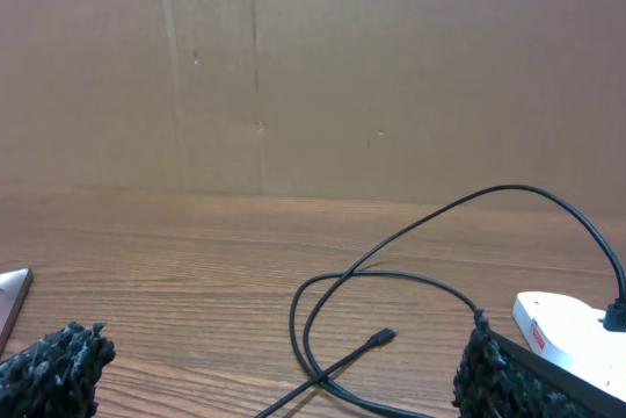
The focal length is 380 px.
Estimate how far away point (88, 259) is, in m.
0.486
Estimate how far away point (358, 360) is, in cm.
32.4
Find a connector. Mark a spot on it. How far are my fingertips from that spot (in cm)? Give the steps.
Where the fingertips would meet: at (283, 345), depth ≈ 9.5 cm
Connector: at (618, 317), depth ≈ 26.3 cm
Forward = object depth − fingertip depth = 26.3 − 9.5 = 16.8 cm
Right of the fingertips ≈ 23.6 cm
Down from the fingertips ≈ 4.3 cm
Total distance = √(forward² + right² + down²) = √(16.8² + 23.6² + 4.3²) = 29.3 cm
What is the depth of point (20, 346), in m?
0.349
